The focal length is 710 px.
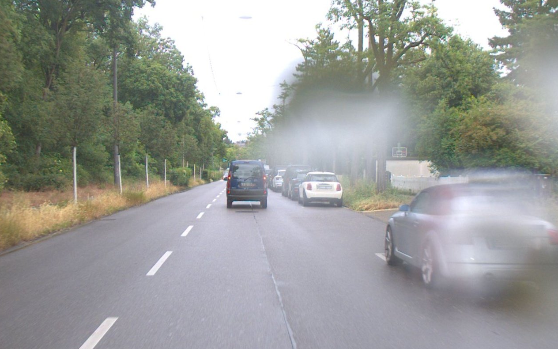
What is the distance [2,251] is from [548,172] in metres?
19.9

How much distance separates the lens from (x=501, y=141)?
89.7ft

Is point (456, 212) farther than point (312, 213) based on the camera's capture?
No

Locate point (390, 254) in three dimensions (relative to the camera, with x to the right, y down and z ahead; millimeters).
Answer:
(1846, 1259, 11820)

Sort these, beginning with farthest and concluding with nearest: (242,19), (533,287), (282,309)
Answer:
1. (242,19)
2. (533,287)
3. (282,309)

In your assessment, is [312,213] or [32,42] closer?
[312,213]

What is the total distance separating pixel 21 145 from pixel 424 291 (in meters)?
31.6

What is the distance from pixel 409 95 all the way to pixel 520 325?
5441cm

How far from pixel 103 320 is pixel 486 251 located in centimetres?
462

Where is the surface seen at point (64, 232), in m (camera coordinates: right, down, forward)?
(-5.56, 1.42, 18.42)

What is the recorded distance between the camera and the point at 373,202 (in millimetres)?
27692

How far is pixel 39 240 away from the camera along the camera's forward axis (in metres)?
16.1

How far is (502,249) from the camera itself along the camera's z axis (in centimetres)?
881

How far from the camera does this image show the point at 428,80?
57820 millimetres

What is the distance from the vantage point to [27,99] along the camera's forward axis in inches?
1532

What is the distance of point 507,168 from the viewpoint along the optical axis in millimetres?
26667

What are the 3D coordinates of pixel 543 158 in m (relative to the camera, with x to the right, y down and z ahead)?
(9.69, -0.55, 26.38)

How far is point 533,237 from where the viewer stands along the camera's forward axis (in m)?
8.87

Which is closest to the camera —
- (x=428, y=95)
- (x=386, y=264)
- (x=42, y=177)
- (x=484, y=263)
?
(x=484, y=263)

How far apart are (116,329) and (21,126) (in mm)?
31326

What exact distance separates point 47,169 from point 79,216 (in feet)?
80.0

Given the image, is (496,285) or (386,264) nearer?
(496,285)

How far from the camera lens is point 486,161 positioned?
89.1 feet
